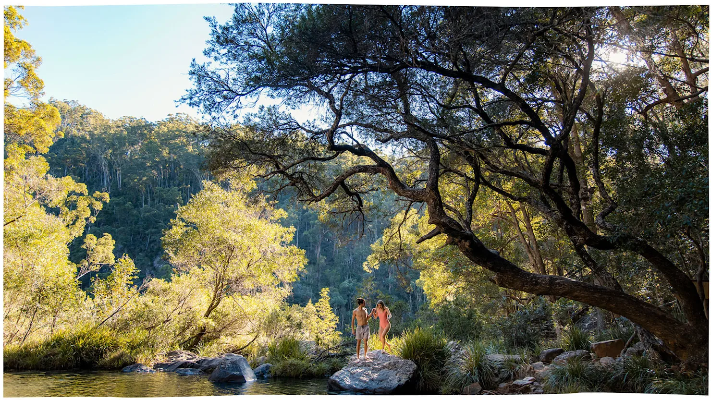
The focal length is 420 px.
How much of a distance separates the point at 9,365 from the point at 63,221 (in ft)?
23.3

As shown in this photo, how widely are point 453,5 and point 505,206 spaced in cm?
714

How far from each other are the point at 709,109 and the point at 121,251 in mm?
35882

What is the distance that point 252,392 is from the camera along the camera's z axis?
20.7 feet

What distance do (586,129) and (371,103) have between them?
4334mm

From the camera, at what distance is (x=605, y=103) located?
6020 mm

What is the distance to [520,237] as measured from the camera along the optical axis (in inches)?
425

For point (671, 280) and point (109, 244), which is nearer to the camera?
point (671, 280)

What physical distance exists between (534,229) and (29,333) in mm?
11263

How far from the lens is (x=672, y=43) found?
603cm

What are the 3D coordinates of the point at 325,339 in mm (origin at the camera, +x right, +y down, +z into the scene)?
(-848, 3950, 11922)

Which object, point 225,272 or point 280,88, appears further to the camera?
point 225,272

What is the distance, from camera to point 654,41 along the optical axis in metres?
5.52

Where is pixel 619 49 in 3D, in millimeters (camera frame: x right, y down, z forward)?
(3518, -2001, 5613)

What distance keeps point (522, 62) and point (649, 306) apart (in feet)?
11.1

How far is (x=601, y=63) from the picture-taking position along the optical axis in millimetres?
5953

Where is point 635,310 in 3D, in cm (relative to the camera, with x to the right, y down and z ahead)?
(295, 116, 443)

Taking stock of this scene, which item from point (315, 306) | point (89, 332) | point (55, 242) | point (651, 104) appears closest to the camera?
point (651, 104)

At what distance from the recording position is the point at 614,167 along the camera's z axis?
5320 mm

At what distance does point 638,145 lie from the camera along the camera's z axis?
16.1 ft

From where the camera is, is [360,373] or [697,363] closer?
[697,363]

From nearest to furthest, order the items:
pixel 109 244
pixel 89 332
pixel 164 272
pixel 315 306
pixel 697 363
1. pixel 697 363
2. pixel 89 332
3. pixel 315 306
4. pixel 109 244
5. pixel 164 272

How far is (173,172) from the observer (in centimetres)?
3731
